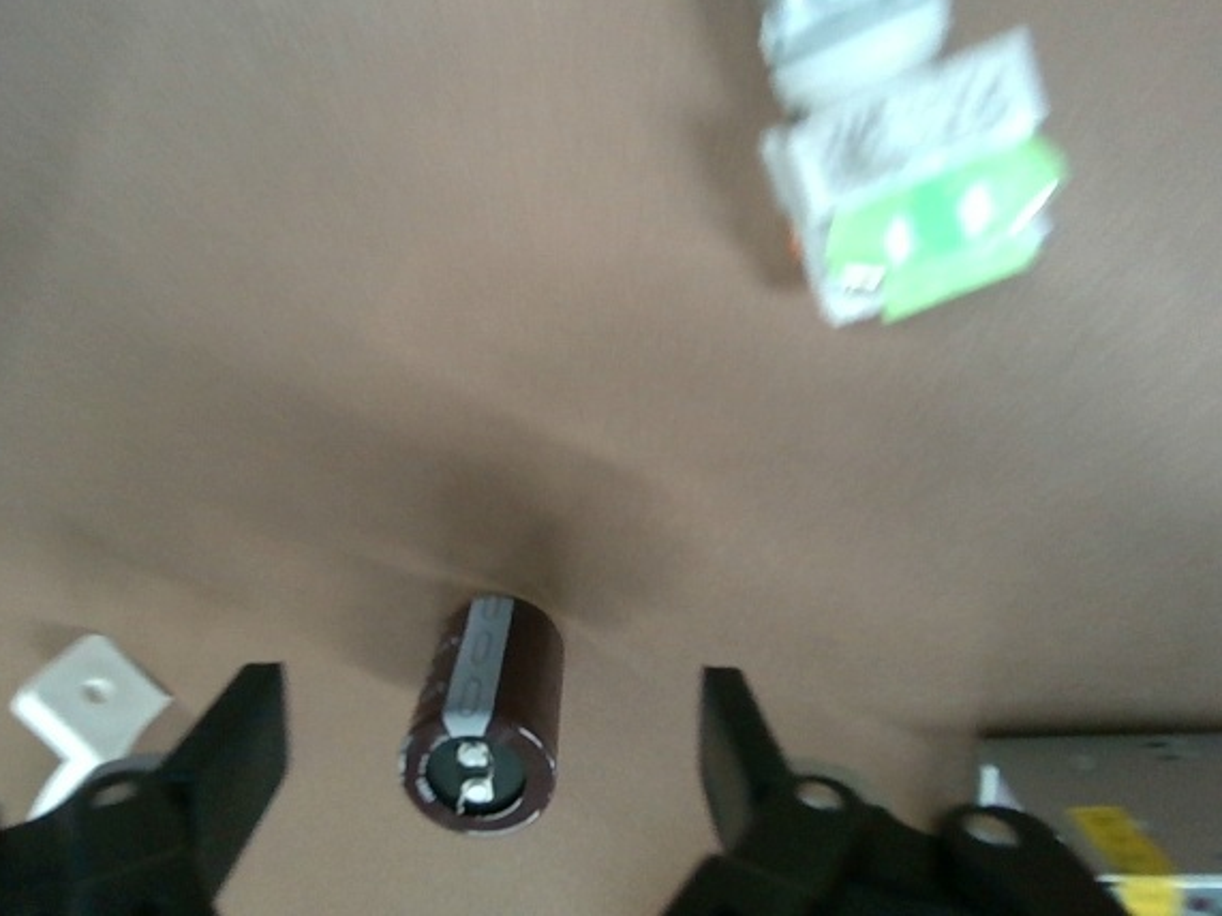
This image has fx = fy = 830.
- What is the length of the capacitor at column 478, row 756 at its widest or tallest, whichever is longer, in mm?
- Probably 48 mm.
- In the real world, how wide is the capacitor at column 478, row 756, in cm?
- About 2.7 cm.
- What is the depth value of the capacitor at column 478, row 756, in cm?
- It's 15.3 cm away.
